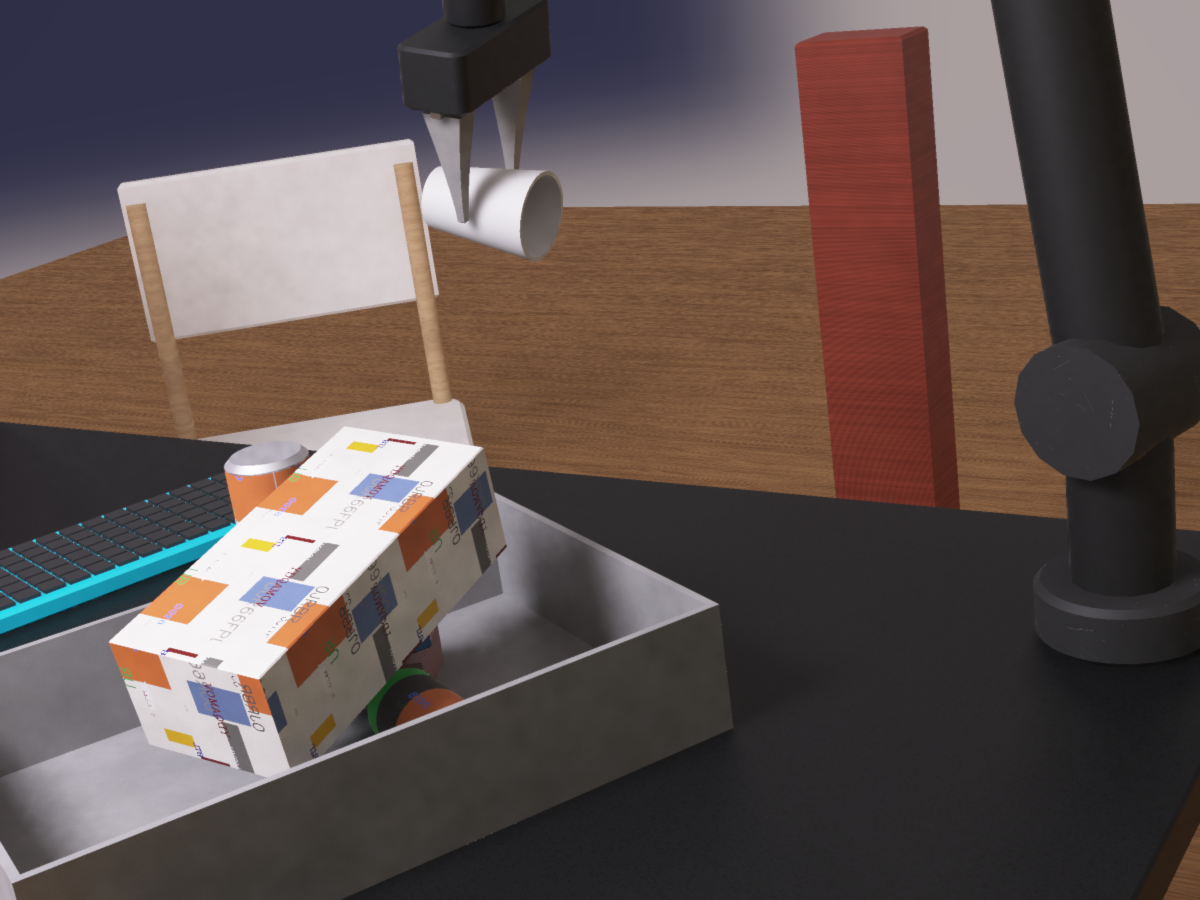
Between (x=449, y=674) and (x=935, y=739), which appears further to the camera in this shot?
(x=449, y=674)

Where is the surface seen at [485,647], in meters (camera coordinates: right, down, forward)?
(-0.072, 0.123, 1.093)

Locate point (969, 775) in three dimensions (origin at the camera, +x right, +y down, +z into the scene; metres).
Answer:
(0.187, 0.165, 0.884)

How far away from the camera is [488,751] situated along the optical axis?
34.61 inches

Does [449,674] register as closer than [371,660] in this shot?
No

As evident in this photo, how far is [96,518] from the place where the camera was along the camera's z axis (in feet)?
4.51

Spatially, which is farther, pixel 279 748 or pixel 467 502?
pixel 467 502

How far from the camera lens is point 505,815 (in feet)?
2.93

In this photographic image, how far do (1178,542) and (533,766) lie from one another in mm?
469

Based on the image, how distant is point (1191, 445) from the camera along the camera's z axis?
3.30 metres

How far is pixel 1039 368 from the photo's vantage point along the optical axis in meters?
0.94

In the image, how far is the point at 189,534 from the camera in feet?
4.31

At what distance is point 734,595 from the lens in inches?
44.29

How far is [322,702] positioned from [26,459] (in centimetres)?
84.3

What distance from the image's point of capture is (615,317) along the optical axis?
4.71m

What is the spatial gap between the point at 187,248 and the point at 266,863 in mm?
1789

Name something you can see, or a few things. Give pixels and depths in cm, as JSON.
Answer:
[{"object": "box", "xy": [311, 601], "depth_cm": 86.9}]

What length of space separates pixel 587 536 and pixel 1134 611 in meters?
0.42
